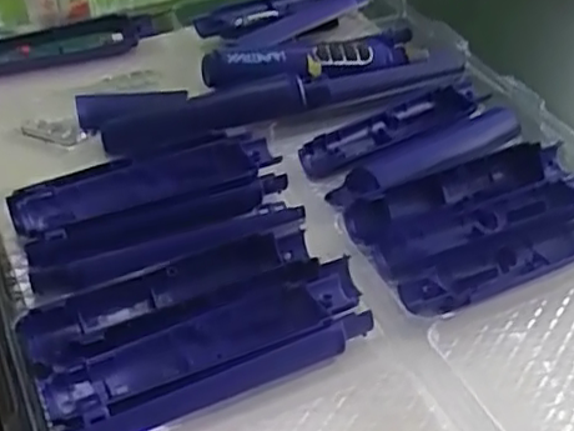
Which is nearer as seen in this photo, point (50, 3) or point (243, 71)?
point (243, 71)

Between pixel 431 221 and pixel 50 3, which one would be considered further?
pixel 50 3

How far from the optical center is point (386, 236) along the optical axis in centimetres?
46.6

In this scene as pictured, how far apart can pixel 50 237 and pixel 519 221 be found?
0.298m

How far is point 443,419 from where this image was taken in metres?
0.390

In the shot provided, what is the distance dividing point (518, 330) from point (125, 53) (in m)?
0.418

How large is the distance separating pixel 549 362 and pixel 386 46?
1.043 ft

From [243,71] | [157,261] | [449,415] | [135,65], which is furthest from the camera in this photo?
[135,65]

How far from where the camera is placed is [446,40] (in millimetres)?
647

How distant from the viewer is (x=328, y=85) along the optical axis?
56.7 cm

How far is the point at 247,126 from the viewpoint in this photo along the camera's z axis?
0.543 m

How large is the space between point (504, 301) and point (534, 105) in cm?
21.5

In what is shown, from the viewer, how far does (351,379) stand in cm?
41.0

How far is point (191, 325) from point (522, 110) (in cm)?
33.4

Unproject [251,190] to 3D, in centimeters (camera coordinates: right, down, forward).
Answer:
(-2.3, -1.6, 48.8)

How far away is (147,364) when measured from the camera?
385mm

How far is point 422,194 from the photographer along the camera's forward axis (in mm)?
476

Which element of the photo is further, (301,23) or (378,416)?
(301,23)

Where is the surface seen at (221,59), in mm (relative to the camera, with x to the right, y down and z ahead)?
(-49, -117, 559)

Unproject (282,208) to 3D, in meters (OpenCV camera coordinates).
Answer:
(-0.003, -0.005, 0.483)

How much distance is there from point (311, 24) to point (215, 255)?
30.5 cm

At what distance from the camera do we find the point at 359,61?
59.6cm

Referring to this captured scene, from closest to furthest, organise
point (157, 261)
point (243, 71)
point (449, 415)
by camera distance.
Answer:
point (449, 415) → point (157, 261) → point (243, 71)
